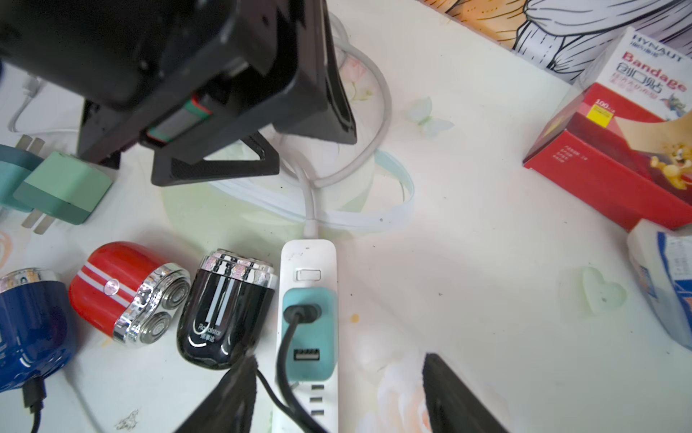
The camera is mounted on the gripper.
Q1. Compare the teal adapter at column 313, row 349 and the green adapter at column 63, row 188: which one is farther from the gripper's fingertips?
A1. The green adapter

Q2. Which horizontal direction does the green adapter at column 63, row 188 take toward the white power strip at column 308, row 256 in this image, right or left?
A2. Right

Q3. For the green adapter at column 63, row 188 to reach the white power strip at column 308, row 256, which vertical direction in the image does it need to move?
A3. Down

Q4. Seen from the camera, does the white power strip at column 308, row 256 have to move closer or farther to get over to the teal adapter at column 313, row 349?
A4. Closer

